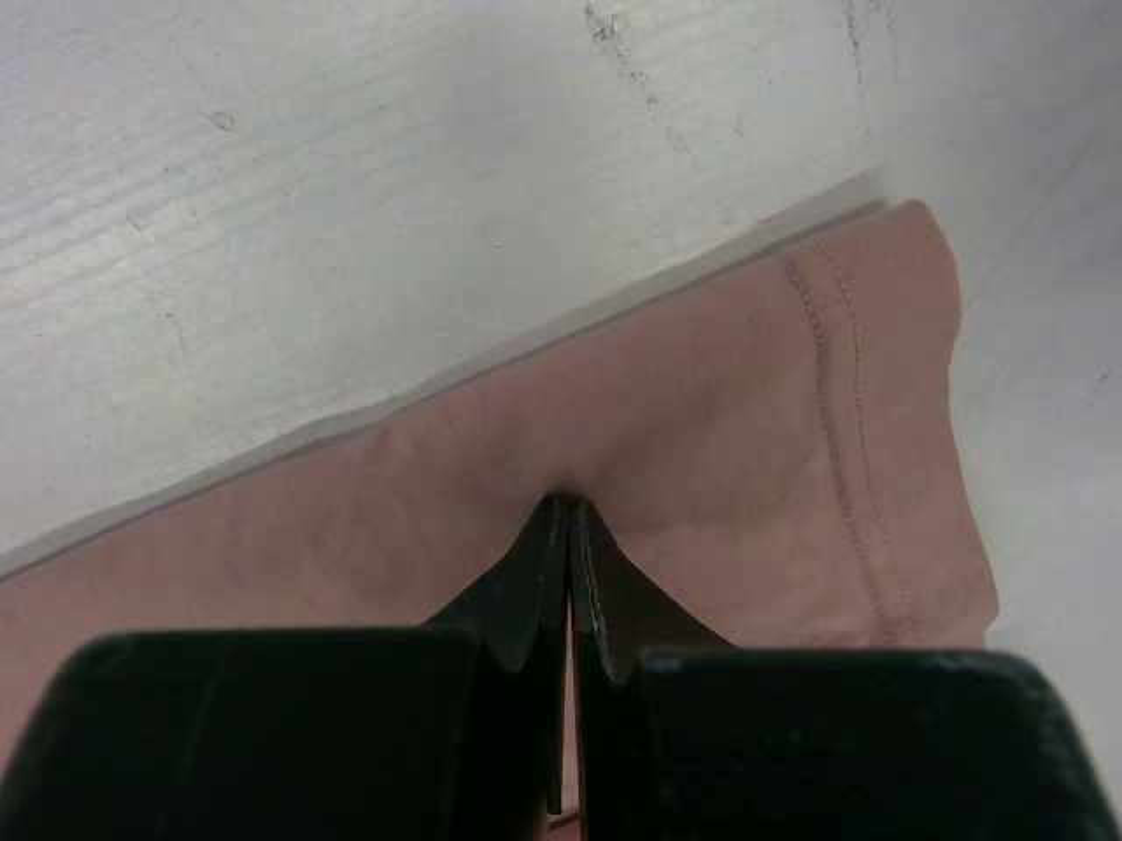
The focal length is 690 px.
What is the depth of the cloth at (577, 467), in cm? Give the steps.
Actual size ≈ 17.4 cm
Edge pixels: (139, 519), (949, 423)
Size in the image = √((949 − 139)² + (519 − 423)²) = 816 px
Distance = focal length × actual size ÷ size in the image = 690 × 17.4 ÷ 816 = 14.7 cm
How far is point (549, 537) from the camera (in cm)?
11.7
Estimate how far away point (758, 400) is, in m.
0.138
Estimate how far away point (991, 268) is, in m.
0.139
